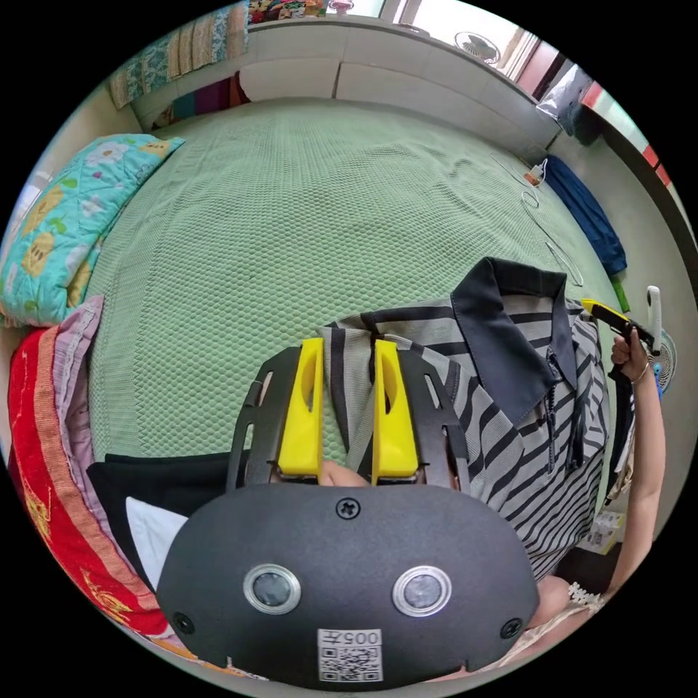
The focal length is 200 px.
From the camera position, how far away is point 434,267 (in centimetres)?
15.8

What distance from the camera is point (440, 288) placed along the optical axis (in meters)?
0.152
